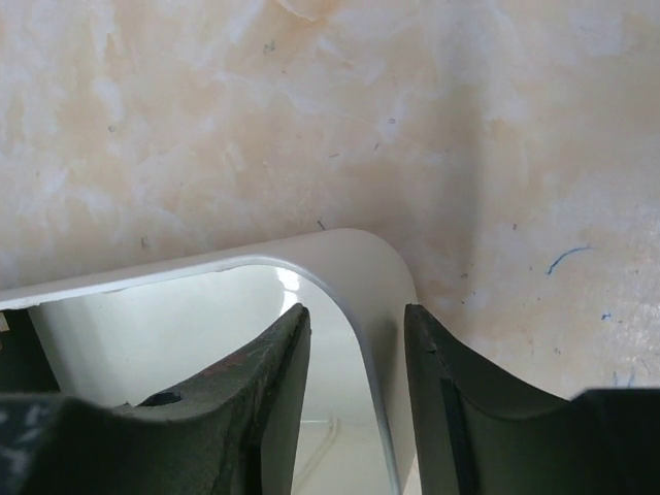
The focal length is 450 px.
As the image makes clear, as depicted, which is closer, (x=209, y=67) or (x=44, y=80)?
(x=209, y=67)

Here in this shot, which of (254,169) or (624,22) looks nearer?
(624,22)

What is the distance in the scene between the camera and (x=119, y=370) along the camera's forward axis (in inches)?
10.74

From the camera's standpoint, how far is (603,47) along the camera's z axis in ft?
0.493

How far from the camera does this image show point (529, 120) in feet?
0.538

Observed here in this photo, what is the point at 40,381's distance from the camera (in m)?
0.276

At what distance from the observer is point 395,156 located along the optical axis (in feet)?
0.614

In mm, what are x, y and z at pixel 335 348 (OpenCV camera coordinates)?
(3, 48, 213)

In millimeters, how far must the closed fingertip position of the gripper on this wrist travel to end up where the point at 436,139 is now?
80

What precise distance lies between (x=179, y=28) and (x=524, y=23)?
6.14 inches

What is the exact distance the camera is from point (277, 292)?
218 mm

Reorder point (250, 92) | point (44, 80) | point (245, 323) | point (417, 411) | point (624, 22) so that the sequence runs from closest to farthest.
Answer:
point (417, 411) → point (624, 22) → point (250, 92) → point (245, 323) → point (44, 80)

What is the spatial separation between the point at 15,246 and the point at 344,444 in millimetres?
234

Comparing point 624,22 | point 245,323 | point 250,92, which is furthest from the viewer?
point 245,323

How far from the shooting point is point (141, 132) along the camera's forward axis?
9.34 inches

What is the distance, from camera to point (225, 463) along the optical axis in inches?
2.28

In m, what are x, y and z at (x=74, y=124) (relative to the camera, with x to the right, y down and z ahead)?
(-0.138, -0.067, 0.254)

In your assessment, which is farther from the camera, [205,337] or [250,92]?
[205,337]

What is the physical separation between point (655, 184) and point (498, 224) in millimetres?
57

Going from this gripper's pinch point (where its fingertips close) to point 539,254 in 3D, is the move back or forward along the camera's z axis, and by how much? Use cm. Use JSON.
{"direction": "forward", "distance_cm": 2.2}

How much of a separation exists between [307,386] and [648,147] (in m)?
0.179

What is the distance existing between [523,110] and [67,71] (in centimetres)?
23.4

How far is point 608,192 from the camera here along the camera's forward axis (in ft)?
0.515

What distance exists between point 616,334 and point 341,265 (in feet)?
0.380

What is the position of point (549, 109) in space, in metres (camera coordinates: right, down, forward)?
(0.083, -0.052, 0.161)

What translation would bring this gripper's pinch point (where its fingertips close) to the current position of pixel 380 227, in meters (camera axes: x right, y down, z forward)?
(0.012, -0.030, 0.046)

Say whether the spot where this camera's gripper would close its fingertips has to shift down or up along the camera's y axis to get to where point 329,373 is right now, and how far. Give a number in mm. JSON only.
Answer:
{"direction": "down", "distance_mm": 40}
